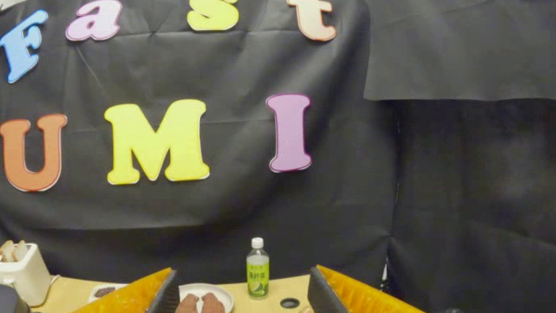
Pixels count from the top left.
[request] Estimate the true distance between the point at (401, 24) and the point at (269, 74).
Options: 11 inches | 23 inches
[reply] 23 inches
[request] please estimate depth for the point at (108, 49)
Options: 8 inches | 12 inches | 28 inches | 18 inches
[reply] 28 inches
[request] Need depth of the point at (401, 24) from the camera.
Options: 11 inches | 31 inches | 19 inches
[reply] 31 inches
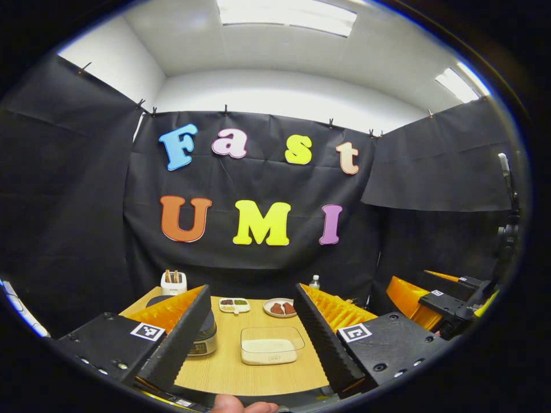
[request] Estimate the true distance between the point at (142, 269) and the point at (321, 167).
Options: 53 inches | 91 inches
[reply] 53 inches
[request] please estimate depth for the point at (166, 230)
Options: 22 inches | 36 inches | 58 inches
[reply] 36 inches
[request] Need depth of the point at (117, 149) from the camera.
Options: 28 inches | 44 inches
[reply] 28 inches
